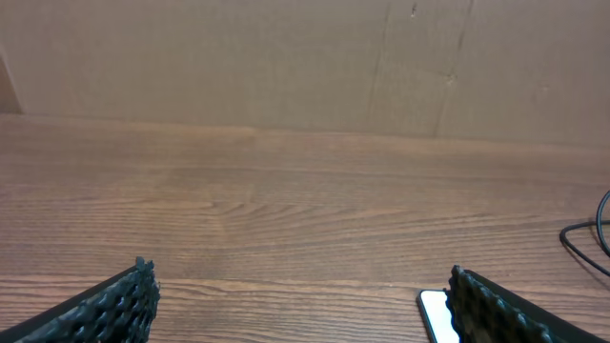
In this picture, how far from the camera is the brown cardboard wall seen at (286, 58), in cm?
56.4
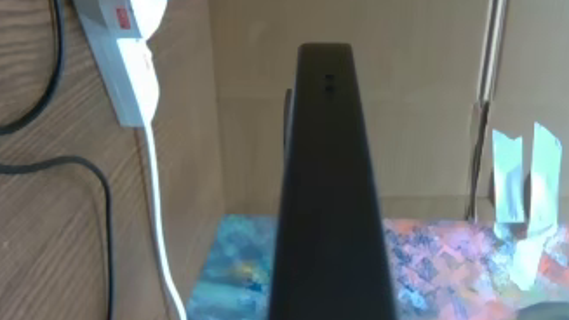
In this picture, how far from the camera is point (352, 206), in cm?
8.0
